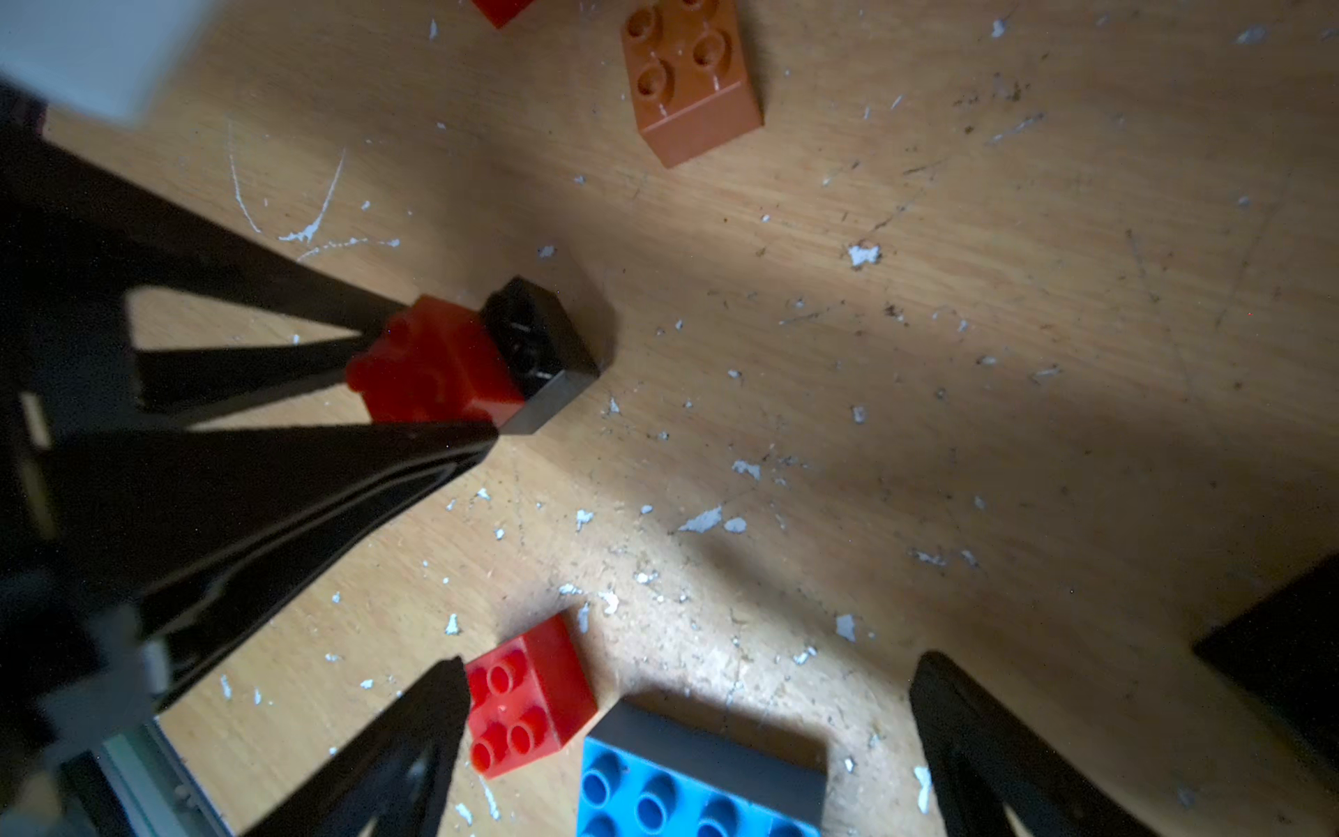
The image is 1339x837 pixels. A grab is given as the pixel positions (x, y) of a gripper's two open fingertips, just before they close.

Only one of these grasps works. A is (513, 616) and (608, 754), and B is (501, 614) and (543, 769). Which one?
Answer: B

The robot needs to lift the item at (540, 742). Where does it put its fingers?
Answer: [[474, 707], [607, 652]]

